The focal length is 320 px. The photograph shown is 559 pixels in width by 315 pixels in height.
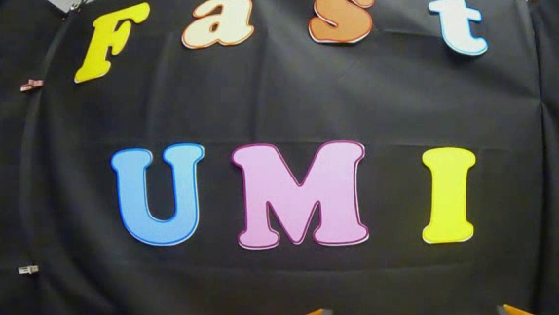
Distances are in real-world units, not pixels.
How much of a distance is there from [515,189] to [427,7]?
84.7 centimetres

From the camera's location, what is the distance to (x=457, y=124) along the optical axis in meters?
0.885

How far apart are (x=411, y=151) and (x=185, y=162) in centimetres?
68.7

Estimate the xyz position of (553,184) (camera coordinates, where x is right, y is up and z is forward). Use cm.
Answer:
(88.0, -9.0, 75.8)

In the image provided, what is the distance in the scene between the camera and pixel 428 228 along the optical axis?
83.7cm

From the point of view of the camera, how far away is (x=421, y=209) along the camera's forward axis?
85.1 cm

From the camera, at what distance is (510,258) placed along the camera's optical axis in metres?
0.772

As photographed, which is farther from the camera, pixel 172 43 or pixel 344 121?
pixel 172 43

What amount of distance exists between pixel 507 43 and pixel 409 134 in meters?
0.622

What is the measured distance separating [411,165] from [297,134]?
35.3 cm

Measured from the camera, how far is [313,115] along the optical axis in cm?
94.0

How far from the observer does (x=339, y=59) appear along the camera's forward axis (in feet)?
3.208

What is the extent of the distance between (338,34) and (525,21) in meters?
0.802

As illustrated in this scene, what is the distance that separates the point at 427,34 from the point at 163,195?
105.7cm

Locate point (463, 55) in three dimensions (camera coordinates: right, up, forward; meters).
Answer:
(0.600, 0.435, 0.936)

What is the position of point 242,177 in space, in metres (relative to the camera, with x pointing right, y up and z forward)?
(-0.111, -0.064, 0.931)

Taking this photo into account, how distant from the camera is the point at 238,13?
3.414 feet

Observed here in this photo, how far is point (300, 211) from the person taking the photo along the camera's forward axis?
893 mm

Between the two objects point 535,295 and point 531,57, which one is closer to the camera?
point 535,295

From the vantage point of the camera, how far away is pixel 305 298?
84.6 centimetres
